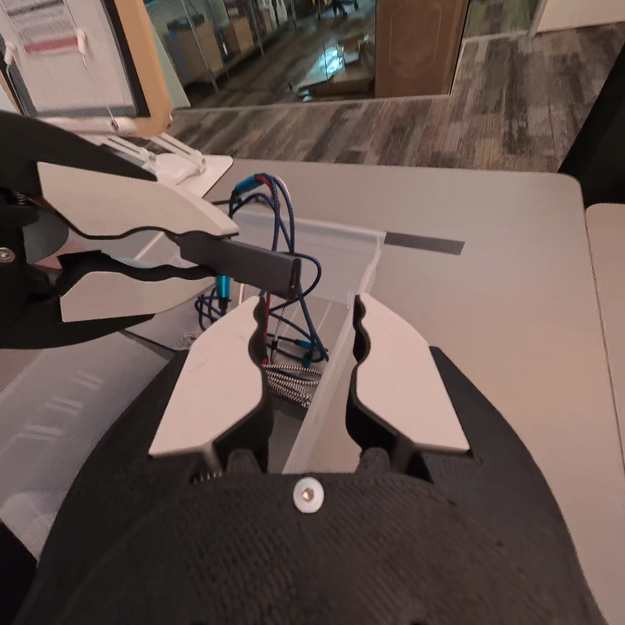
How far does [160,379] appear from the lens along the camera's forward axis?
0.264 ft

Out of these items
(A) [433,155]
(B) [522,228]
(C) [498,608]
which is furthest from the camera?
(A) [433,155]

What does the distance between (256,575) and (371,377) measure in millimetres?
53

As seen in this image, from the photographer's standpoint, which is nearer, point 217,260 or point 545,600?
point 545,600

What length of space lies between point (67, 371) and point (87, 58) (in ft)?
1.262

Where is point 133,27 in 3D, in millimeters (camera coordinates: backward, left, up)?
(-284, 193, 309)

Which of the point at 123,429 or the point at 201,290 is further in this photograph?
the point at 201,290

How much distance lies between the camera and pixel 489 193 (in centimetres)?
35.8

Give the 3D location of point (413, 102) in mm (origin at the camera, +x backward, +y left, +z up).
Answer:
(-2089, -805, 1672)

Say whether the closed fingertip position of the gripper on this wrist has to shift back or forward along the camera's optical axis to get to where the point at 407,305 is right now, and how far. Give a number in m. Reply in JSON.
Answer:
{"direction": "forward", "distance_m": 0.140}

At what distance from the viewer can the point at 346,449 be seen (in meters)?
0.220

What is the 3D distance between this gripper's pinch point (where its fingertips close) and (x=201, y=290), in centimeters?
7.3

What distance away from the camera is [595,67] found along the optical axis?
1.897m

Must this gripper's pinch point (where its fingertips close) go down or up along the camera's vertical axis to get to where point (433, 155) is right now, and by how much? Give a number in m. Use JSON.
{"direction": "up", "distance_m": 0.979}

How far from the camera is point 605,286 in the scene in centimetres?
27.6

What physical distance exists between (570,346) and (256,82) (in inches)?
161.24

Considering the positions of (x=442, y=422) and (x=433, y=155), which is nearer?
(x=442, y=422)

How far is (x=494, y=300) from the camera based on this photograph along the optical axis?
271 millimetres

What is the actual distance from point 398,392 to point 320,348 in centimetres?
15.9

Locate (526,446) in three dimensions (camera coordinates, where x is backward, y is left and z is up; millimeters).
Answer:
(-201, -164, -102)

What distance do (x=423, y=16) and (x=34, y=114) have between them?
2448 millimetres

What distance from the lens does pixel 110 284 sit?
13.1 centimetres

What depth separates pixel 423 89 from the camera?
206.9cm

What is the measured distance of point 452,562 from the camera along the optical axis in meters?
0.042

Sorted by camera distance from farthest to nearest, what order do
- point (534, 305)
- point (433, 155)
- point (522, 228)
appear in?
point (433, 155) → point (522, 228) → point (534, 305)

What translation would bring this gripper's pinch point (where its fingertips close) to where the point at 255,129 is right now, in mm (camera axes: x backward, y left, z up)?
(-2217, 510, 1646)

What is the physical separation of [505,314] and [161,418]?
303mm
